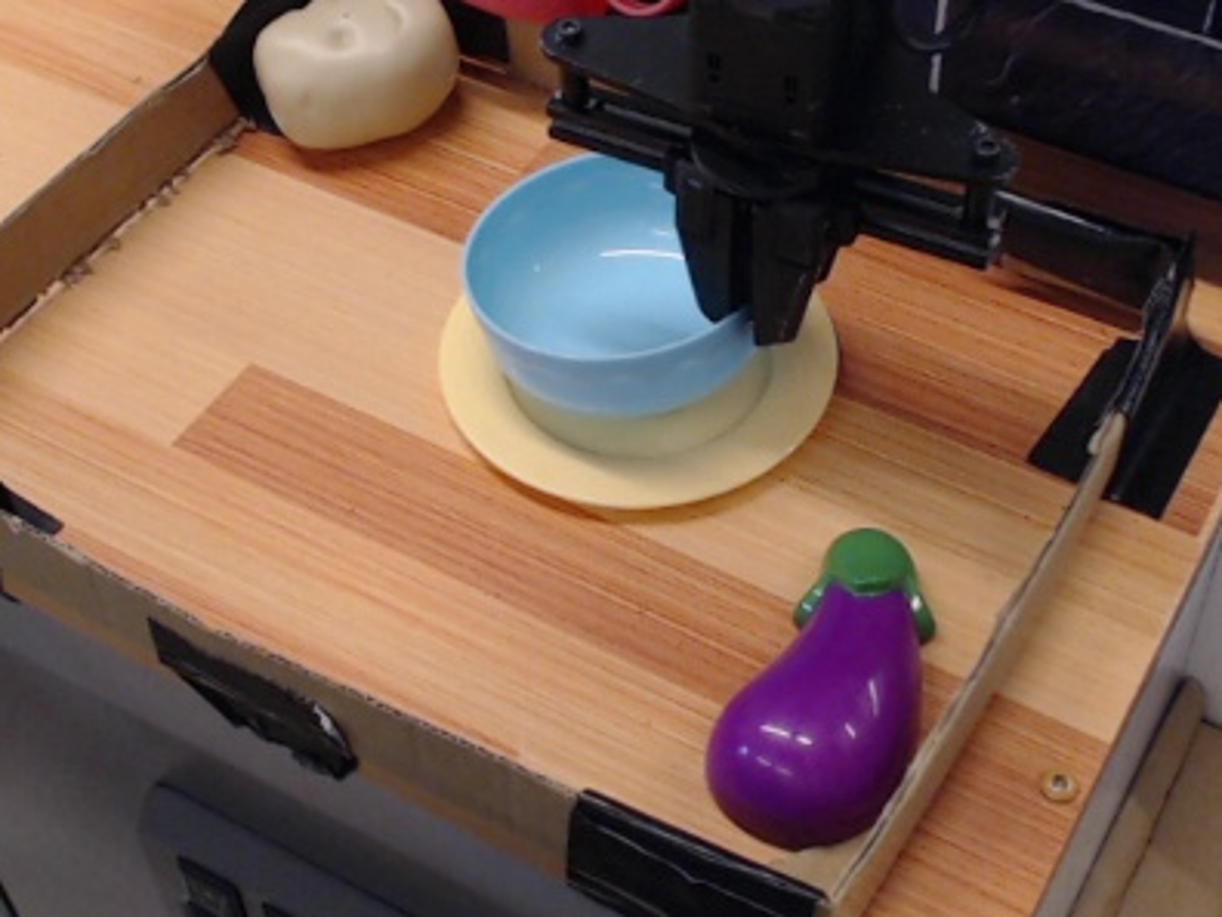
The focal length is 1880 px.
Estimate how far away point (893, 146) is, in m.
0.37
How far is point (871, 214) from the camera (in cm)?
39.1
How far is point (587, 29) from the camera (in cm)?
39.7
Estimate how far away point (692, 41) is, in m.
0.37
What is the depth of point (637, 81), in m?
0.39
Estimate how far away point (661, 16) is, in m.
0.40
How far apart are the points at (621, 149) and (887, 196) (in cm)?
6.0
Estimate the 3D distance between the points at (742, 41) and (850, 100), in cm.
3.3
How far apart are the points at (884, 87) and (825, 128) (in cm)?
1.7
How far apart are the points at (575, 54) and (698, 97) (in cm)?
3.1
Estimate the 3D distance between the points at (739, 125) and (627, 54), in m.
0.03
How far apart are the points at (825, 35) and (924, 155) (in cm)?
3.5
